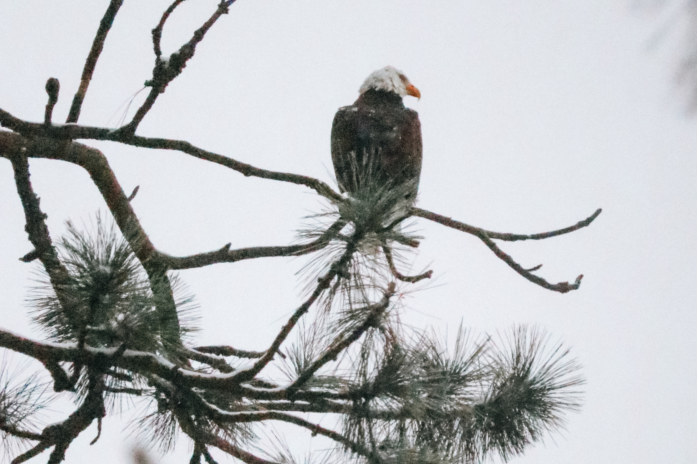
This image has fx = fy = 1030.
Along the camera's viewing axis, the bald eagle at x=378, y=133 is 4730 mm out.
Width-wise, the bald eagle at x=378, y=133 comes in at 413 mm.
